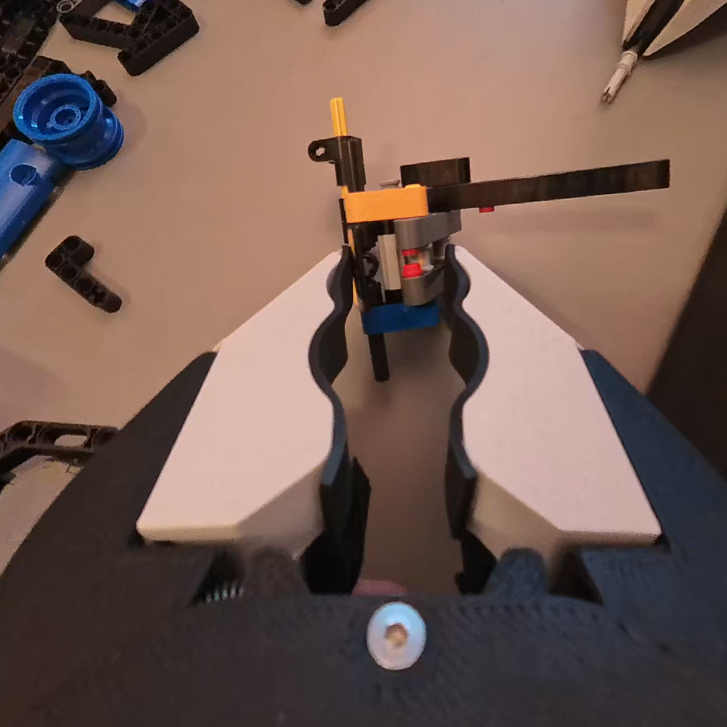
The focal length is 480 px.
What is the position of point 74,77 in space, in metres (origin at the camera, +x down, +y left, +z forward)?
(-0.113, 0.112, 0.182)

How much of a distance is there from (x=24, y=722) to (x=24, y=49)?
0.258 metres

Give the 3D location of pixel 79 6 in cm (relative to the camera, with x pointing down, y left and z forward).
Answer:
(-16.2, 12.7, 20.6)

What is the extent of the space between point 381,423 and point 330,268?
6.8 cm

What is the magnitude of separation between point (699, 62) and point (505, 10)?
0.090 metres

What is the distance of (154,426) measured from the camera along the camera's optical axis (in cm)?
8.3

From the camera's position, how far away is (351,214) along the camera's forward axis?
13.1cm

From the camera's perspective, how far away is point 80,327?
185mm

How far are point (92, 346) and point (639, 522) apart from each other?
182mm

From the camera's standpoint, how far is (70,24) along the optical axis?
0.202m

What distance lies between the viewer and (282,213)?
0.188 m

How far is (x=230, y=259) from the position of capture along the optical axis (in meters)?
0.186

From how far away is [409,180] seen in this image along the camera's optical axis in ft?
0.475

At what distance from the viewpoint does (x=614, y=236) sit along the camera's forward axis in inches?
6.87

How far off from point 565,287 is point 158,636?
0.163 m

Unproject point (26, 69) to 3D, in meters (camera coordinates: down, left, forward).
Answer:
(-0.128, 0.143, 0.201)

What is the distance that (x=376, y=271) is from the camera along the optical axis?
0.464 feet
